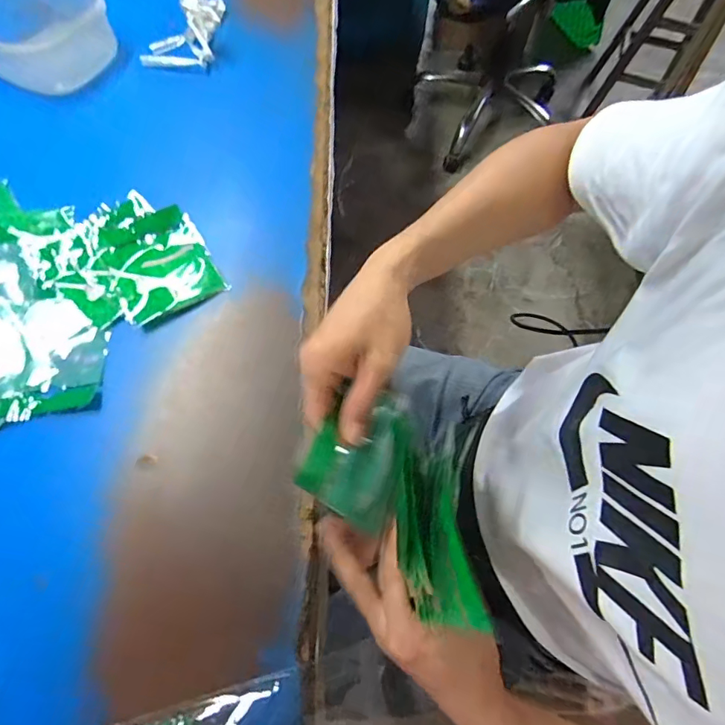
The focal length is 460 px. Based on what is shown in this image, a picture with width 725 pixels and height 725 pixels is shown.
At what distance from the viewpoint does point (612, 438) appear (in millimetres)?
311

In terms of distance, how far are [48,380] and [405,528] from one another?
38.4 cm

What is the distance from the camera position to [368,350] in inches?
12.76

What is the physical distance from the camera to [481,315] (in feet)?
4.521

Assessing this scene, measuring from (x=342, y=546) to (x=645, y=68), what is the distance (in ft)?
6.700

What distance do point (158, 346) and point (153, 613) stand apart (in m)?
0.248

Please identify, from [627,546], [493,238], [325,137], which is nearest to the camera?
[627,546]

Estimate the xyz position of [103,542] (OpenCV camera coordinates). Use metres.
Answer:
(-0.231, 0.161, 0.407)

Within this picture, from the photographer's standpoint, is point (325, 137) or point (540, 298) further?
point (540, 298)

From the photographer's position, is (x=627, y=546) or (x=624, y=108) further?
(x=624, y=108)

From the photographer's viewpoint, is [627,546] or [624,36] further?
[624,36]

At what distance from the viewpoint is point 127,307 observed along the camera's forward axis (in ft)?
1.596

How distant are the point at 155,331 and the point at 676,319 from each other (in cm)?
45.8

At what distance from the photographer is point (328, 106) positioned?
0.646 meters

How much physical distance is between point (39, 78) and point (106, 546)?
0.640 metres

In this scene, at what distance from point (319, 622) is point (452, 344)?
1.028 meters

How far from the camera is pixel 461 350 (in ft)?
4.345

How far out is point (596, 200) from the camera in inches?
14.29

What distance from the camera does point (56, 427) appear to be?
440mm

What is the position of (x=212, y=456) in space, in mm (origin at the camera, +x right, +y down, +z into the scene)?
(-144, 90, 437)

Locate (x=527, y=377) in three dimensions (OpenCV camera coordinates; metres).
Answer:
(0.203, 0.019, 0.560)

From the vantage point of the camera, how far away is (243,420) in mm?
443

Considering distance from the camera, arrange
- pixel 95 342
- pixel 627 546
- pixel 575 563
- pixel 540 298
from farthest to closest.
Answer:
pixel 540 298 → pixel 95 342 → pixel 575 563 → pixel 627 546
